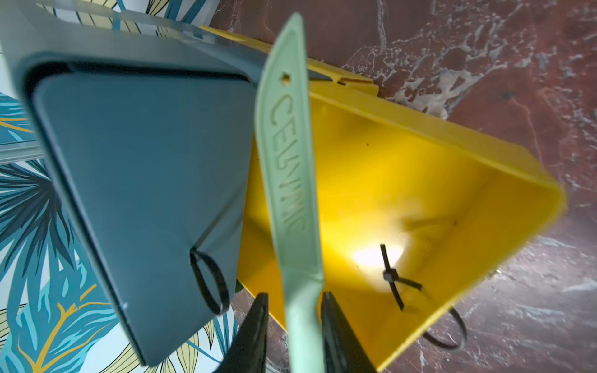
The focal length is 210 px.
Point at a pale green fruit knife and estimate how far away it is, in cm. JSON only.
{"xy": [283, 110], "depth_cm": 6.9}
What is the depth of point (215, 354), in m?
0.682
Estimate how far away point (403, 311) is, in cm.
13.5
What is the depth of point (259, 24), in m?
0.281
